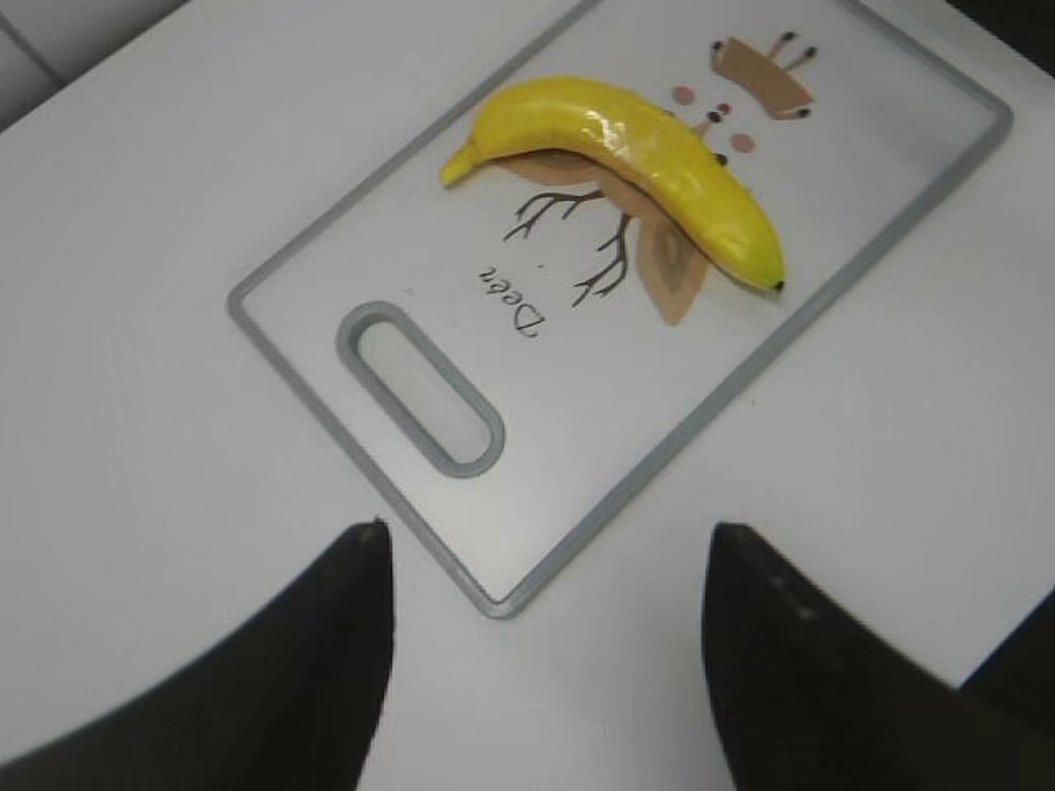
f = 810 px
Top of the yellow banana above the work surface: 4.1 centimeters
